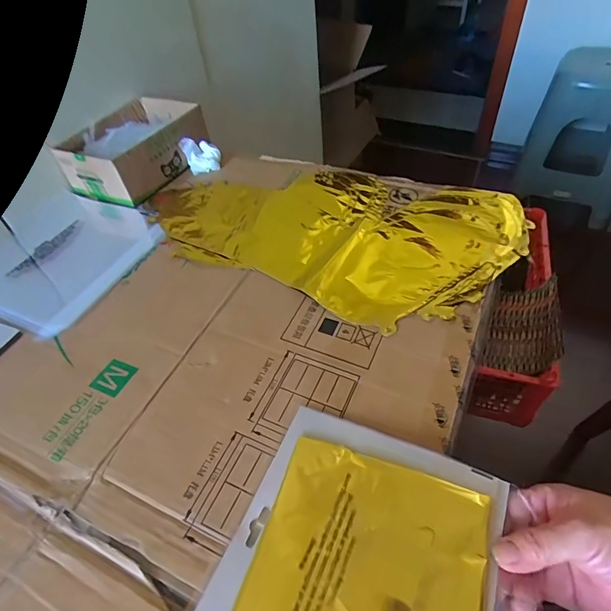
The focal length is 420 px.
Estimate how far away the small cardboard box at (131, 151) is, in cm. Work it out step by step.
Edges: (70, 187), (202, 110)
Actual span ~ 22.8 cm
Apparent span = sqrt((202 - 70)**2 + (187 - 110)**2) = 153 px
Distance = focal length * actual span / apparent span = 420 * 22.8 / 153 = 62.6 cm
